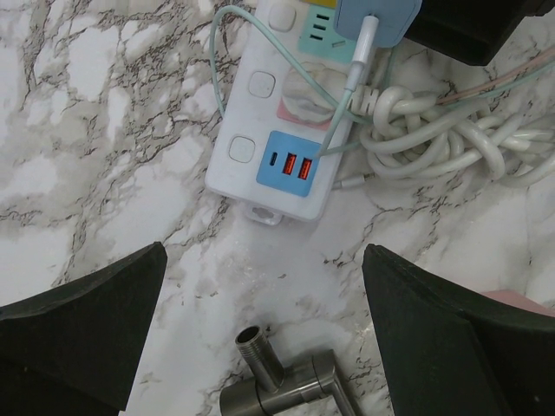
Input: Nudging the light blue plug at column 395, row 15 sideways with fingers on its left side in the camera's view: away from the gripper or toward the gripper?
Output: away from the gripper
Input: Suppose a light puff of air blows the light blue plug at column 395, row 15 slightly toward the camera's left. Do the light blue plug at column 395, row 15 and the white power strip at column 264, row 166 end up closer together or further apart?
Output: closer together
